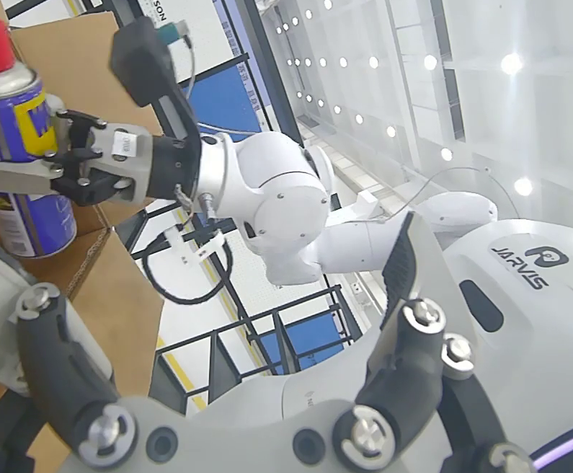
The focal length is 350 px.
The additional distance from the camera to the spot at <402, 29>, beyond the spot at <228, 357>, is 3.10 m.
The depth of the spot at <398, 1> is 4.84 m.
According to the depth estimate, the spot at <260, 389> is 0.50 m from the camera.
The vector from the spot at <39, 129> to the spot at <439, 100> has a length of 5.82 m.
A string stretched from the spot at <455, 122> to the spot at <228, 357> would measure 5.05 m.
